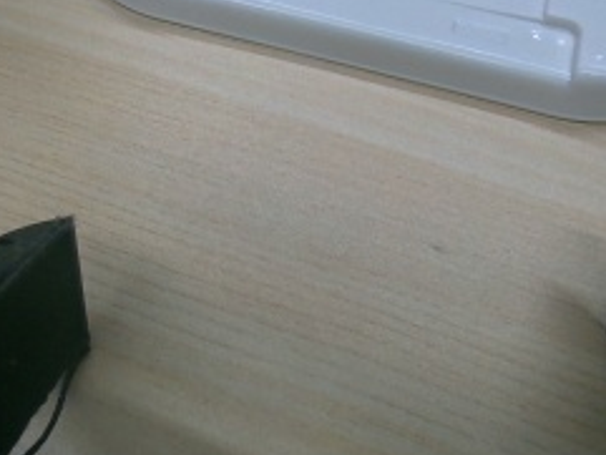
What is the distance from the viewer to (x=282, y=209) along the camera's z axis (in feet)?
0.35

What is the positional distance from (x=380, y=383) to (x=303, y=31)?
2.94 inches

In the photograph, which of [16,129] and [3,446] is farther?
[16,129]

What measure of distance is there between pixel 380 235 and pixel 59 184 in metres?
0.07

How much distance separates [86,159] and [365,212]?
0.06 metres

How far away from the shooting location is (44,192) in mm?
109

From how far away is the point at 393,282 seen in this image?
101mm

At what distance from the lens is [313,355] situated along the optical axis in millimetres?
96

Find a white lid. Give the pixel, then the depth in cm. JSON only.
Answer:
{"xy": [421, 13], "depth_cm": 11.6}

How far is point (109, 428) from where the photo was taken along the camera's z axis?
3.57 inches

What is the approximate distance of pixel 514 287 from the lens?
0.10m

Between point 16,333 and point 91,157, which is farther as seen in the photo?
point 91,157

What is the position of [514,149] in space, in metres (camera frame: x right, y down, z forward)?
(0.044, -0.016, 0.113)

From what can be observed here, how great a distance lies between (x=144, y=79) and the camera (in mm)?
121

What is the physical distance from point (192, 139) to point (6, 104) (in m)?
0.04

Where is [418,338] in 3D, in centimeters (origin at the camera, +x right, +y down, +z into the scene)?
(2.0, 1.9, 9.7)

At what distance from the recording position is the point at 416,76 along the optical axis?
4.66 inches

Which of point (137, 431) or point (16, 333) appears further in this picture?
point (137, 431)
